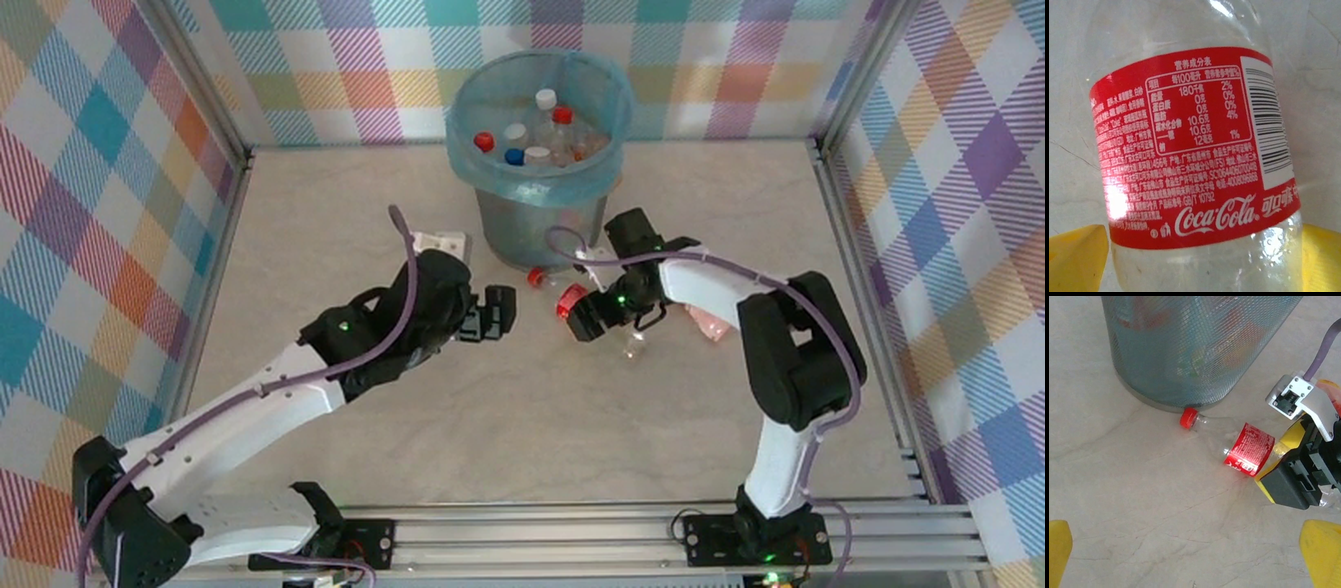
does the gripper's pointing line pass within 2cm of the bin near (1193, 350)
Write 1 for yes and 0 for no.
0
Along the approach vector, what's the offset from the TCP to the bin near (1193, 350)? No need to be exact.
~19cm
